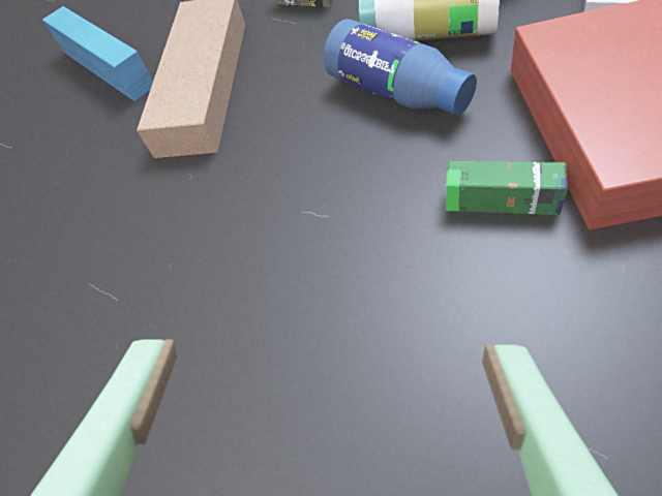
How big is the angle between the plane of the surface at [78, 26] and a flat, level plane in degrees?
0
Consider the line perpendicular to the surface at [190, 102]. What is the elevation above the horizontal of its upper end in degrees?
90
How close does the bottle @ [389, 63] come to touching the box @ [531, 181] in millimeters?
53
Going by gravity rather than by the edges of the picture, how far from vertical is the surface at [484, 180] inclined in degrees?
89
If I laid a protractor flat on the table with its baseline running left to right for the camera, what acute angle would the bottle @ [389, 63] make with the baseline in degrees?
40
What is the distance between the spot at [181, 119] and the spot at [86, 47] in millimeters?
146
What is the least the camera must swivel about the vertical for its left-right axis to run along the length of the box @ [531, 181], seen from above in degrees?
10
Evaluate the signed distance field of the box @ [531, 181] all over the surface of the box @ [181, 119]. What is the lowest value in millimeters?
183
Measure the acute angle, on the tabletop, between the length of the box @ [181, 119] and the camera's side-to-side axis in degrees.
87
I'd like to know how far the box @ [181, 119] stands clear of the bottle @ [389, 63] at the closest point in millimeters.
87
